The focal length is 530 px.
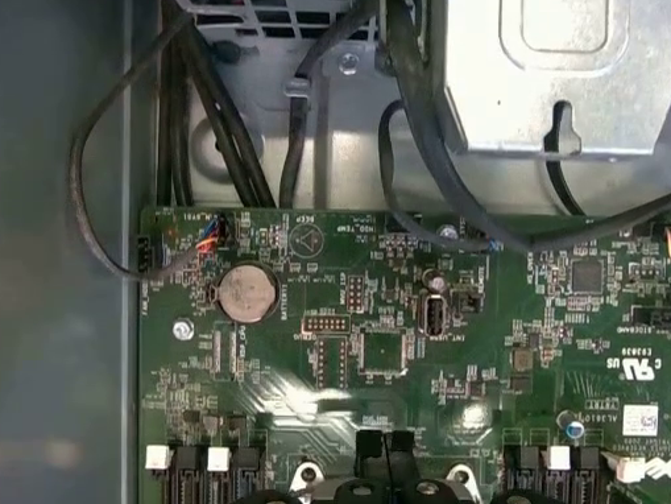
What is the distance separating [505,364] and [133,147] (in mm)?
154

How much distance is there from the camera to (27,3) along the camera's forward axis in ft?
0.42

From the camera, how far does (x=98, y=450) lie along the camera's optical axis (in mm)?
170

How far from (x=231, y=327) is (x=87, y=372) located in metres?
0.05

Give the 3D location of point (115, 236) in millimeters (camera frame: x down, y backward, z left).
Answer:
(-5, -177, 73)

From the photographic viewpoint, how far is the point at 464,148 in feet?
0.35

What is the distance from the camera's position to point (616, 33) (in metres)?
0.10

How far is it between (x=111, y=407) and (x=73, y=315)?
0.04 m

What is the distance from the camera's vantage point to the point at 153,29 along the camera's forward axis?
191 millimetres

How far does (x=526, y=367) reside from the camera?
0.19 meters

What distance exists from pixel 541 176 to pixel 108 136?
0.15 metres

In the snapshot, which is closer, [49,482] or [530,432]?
[49,482]

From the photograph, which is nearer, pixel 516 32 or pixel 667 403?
pixel 516 32

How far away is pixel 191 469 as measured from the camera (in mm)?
176

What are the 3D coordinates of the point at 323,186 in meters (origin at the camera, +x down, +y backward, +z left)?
(-0.025, -0.203, 0.004)

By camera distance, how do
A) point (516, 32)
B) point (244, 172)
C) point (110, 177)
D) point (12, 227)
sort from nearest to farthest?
1. point (516, 32)
2. point (12, 227)
3. point (110, 177)
4. point (244, 172)

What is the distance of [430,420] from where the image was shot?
19.0 cm

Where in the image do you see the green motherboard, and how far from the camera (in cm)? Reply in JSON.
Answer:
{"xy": [492, 376], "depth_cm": 18.9}
